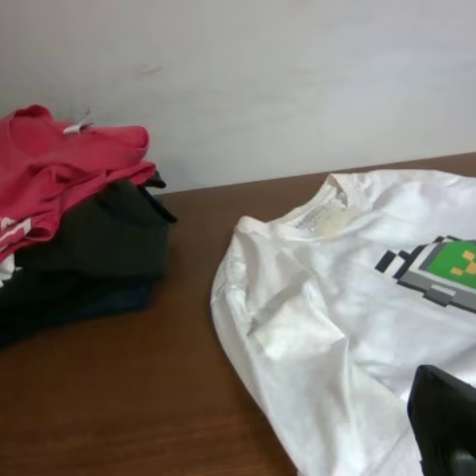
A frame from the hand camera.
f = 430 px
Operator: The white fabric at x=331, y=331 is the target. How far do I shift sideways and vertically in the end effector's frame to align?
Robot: 3.8 inches right, 5.3 inches down
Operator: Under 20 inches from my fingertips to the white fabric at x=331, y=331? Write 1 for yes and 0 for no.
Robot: 1
